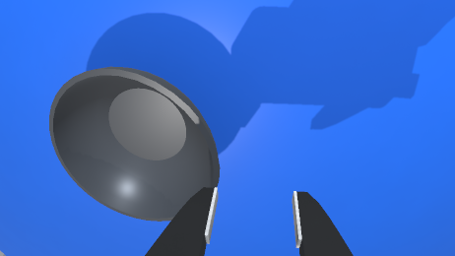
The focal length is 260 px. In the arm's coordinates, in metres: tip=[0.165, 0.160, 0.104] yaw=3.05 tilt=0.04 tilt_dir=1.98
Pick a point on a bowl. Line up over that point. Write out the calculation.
Bowl: pixel (133, 142)
Going straight down, the gripper lands at: (256, 146)
Offset right in the image ≈ -0.078 m
Offset up in the image ≈ 0.003 m
Image right, in the arm's axes = (cos(yaw), sin(yaw)) = (cos(3.05), sin(3.05)) = (-0.996, 0.091)
Image up, in the arm's axes = (-sin(yaw), cos(yaw)) = (-0.091, -0.996)
Move = offset right × image right + offset up × image up = -0.078 × (-0.996, 0.091) + 0.003 × (-0.091, -0.996) = (0.077, -0.010) m
Goal = tip + move = (0.165, 0.160) + (0.077, -0.010) = (0.242, 0.150) m
Length of the move = √(0.077² + (-0.010)²) = 0.078 m
Lined up before the move (within 0.02 m)? 0.078 ≥ 0.02, so no
